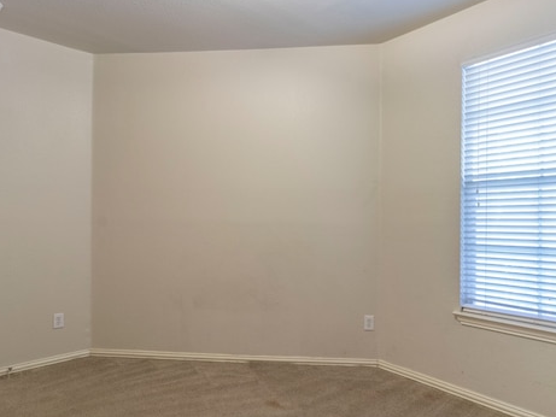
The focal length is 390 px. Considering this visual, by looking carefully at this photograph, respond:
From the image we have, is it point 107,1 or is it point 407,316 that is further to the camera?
point 407,316

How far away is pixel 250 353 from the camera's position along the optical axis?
3.10 metres

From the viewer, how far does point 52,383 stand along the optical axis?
2.56m

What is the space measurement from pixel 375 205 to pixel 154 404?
83.0 inches

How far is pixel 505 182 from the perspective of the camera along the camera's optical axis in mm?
2411

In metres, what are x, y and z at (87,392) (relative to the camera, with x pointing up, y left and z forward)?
(-1.22, 1.26, 2.45)

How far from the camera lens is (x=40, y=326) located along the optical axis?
2.89 meters

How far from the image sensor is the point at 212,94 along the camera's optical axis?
3165 mm

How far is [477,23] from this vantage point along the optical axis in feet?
8.42

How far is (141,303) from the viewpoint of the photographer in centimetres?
314

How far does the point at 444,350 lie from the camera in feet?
8.74

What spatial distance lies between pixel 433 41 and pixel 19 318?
3.62 metres

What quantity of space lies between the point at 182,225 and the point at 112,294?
0.83 meters

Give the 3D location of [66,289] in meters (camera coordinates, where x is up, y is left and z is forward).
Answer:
(-0.66, 1.71, 3.03)

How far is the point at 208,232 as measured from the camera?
314 centimetres

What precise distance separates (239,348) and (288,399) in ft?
2.56

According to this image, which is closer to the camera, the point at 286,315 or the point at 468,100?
the point at 468,100

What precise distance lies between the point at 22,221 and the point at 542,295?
3.49 metres

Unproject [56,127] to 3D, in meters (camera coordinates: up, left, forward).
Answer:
(0.64, 1.76, 3.01)

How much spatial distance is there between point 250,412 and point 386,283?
141cm

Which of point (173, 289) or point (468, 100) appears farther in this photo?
point (173, 289)
